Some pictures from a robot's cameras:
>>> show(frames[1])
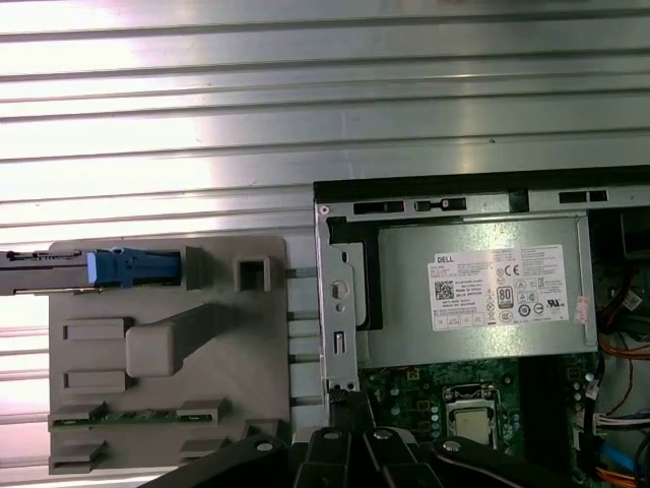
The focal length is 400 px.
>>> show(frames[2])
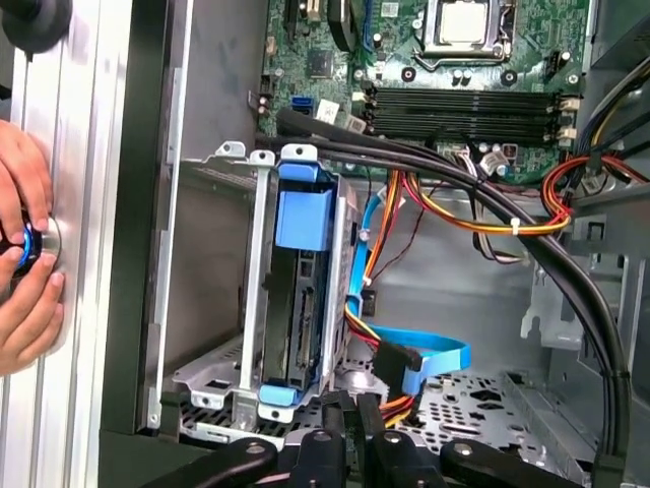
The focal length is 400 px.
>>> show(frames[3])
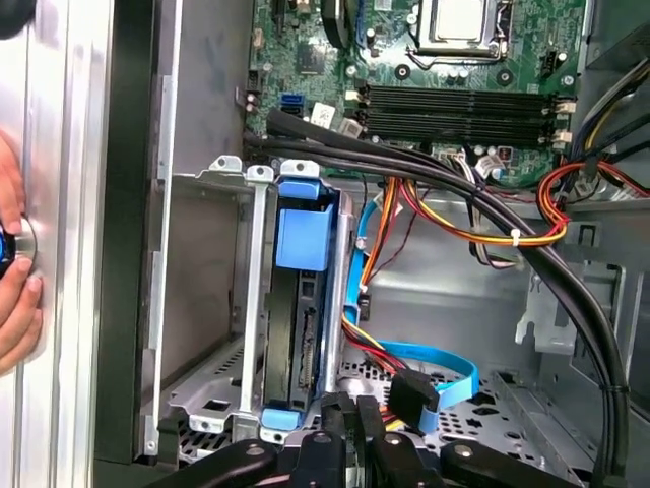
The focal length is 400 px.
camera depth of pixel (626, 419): 18.4 cm
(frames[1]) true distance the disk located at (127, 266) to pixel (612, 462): 40.4 cm
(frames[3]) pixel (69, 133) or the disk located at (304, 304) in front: The disk located at (304, 304)
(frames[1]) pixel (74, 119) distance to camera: 37.8 cm
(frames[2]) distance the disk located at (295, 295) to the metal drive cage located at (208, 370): 7.4 cm
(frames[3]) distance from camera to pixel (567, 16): 29.0 cm
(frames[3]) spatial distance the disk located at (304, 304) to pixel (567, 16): 28.9 cm
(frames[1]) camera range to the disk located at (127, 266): 24.5 cm
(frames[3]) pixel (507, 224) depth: 23.5 cm
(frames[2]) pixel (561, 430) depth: 23.4 cm
